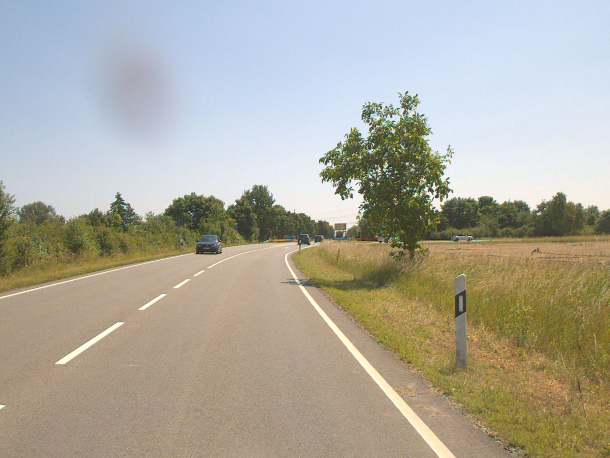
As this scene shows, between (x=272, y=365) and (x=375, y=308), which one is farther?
(x=375, y=308)

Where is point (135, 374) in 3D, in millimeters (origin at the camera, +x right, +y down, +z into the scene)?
(-1839, 1503, 7689)

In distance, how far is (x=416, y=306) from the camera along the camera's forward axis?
15.8m

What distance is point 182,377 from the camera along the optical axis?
7.68m

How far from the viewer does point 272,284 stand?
72.0 feet

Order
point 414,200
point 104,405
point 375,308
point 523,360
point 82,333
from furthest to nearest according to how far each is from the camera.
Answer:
point 414,200
point 375,308
point 82,333
point 523,360
point 104,405

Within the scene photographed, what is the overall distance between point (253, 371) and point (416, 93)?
18.1m

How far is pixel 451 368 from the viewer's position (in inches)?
325

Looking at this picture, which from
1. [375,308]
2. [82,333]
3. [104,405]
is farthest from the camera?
[375,308]

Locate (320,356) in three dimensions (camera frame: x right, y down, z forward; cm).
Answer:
(19, 152, 899)

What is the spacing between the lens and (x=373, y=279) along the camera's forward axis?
78.3 feet

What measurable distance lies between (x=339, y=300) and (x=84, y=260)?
20.1 m

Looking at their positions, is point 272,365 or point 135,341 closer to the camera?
point 272,365

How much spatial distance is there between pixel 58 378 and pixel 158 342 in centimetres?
280

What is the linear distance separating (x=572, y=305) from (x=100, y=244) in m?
37.5

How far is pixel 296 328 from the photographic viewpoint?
1177 centimetres

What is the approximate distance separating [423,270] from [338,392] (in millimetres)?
12764

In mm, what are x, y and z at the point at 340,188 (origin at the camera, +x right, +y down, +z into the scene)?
(1206, -1303, 24336)

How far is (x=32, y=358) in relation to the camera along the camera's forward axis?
28.0 ft

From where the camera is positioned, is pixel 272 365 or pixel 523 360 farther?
pixel 523 360

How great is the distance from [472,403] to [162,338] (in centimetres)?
507

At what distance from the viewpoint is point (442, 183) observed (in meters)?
23.3

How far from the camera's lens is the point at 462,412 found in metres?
6.35
